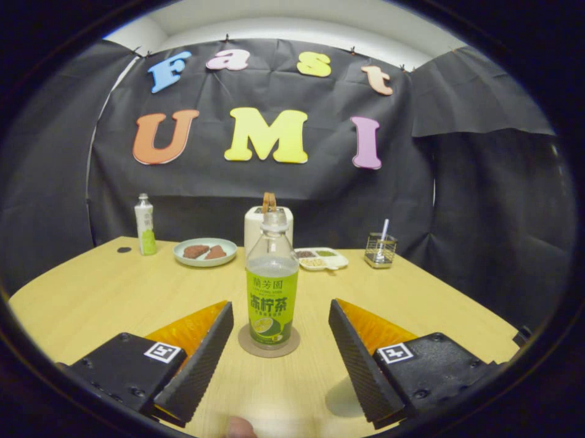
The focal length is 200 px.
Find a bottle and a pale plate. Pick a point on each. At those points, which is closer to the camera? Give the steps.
Bottle: at (272, 260), depth: about 20.8 cm
Pale plate: at (198, 262), depth: about 47.8 cm
Compare the depths: 20.8 < 47.8
Closer to the camera: bottle
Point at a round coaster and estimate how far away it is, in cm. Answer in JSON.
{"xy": [245, 339], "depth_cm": 24.2}
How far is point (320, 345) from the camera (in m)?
0.24
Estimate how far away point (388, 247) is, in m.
0.55
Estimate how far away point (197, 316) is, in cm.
11.1
